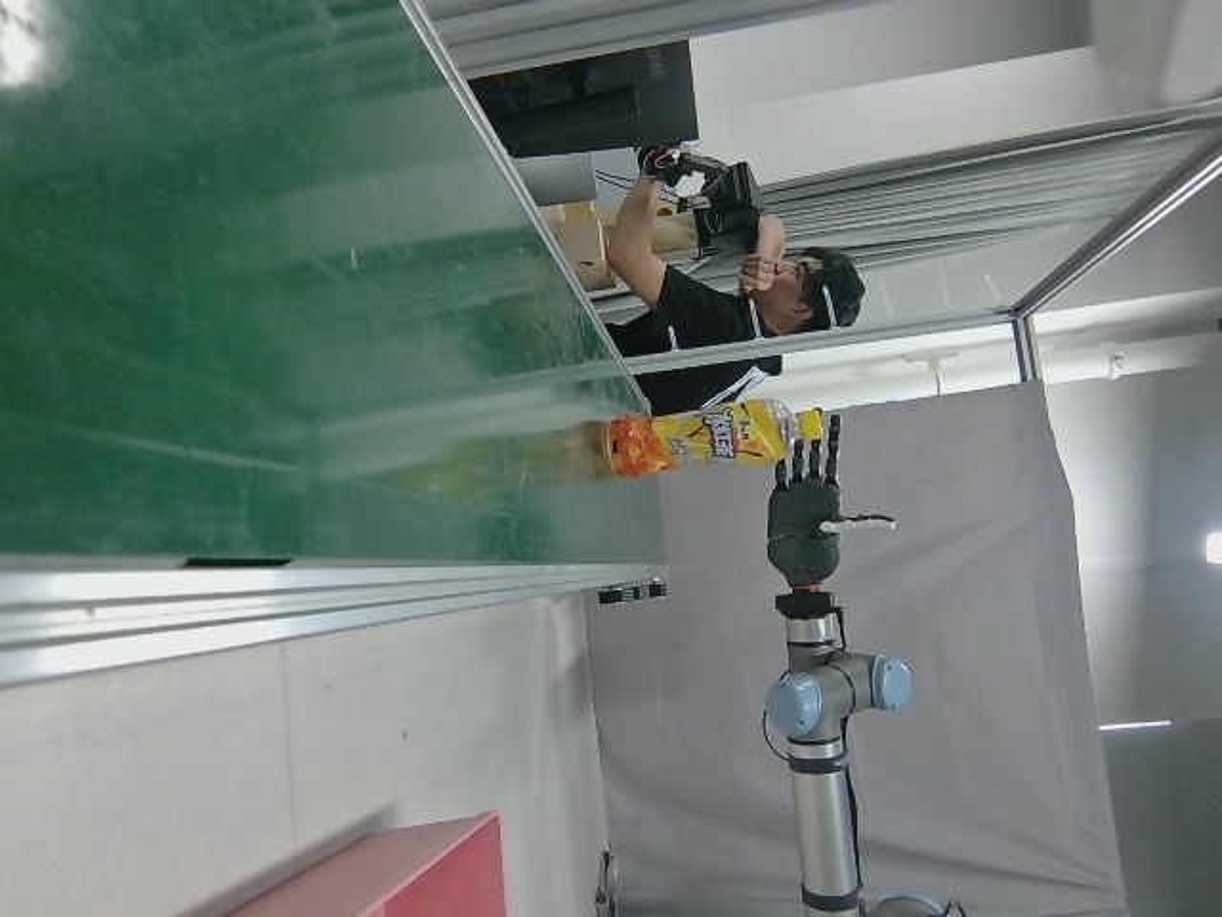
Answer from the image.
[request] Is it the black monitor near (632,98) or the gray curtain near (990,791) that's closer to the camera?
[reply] the black monitor
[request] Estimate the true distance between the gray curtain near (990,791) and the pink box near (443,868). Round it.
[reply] ~49 inches
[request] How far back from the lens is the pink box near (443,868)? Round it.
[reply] ~27 inches
